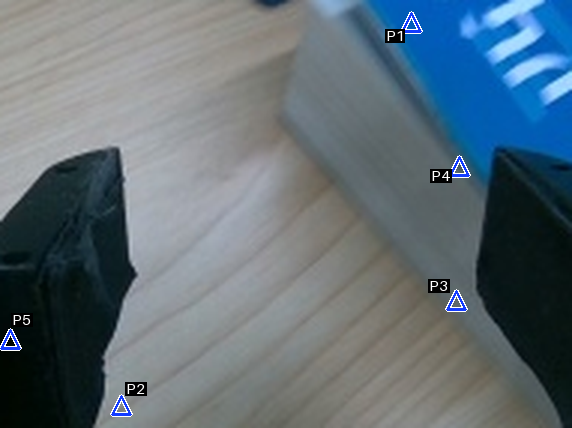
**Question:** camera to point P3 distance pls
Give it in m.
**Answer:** 0.150m.

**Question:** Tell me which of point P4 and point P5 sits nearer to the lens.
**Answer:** Point P5.

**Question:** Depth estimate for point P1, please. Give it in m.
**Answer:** 0.131m.

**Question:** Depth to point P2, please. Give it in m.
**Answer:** 0.136m.

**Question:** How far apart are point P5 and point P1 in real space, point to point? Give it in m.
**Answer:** 0.098m.

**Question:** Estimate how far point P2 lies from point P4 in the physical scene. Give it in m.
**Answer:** 0.085m.

